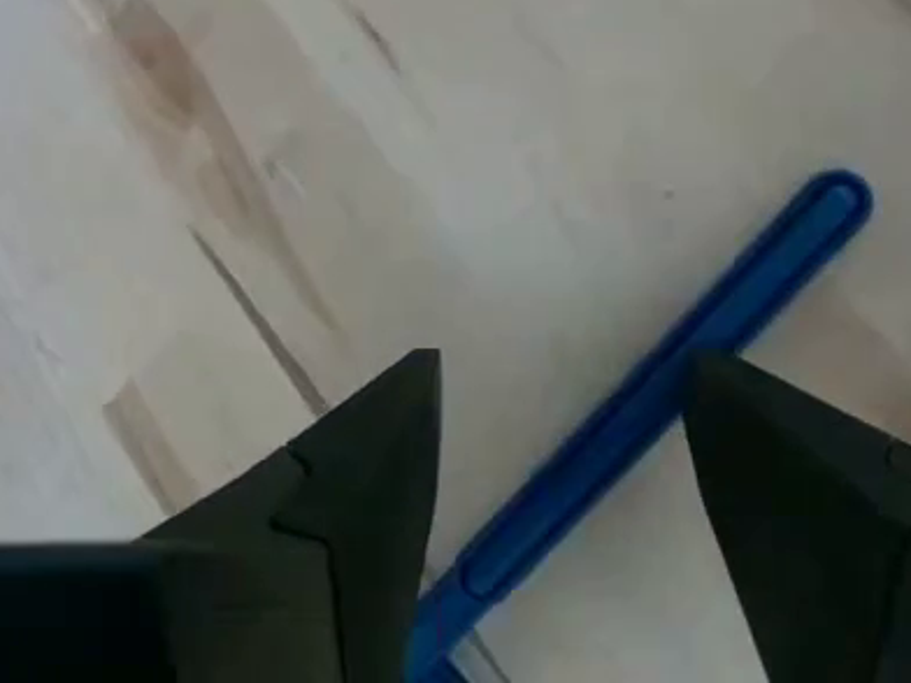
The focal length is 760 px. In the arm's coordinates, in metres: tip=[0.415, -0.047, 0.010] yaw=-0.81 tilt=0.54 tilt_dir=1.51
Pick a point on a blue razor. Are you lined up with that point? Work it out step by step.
Blue razor: pixel (700, 321)
Going straight down, the gripper lands at: (611, 373)
Offset right in the image ≈ 0.014 m
Offset up in the image ≈ 0.009 m
Image right, in the arm's axes = (cos(yaw), sin(yaw)) = (cos(-0.81), sin(-0.81)) = (0.689, -0.724)
Image up, in the arm's axes = (-sin(yaw), cos(yaw)) = (0.724, 0.689)
Move = offset right × image right + offset up × image up = 0.014 × (0.689, -0.724) + 0.009 × (0.724, 0.689) = (0.016, -0.004) m
Goal = tip + move = (0.415, -0.047) + (0.016, -0.004) = (0.431, -0.051) m
Length of the move = √(0.016² + (-0.004)²) = 0.016 m
Lined up (within 0.02 m)? 0.016 < 0.02, so yes
